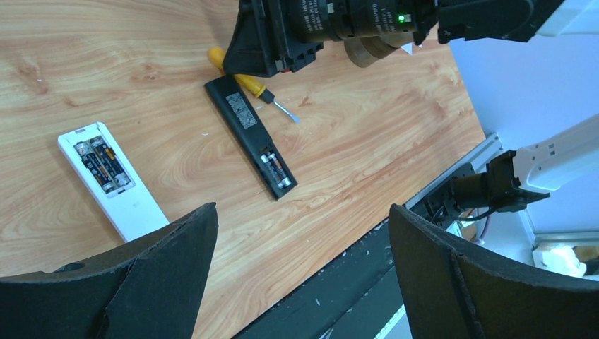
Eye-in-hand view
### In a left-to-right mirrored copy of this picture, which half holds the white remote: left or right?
right

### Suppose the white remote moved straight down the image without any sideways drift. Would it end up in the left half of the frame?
yes

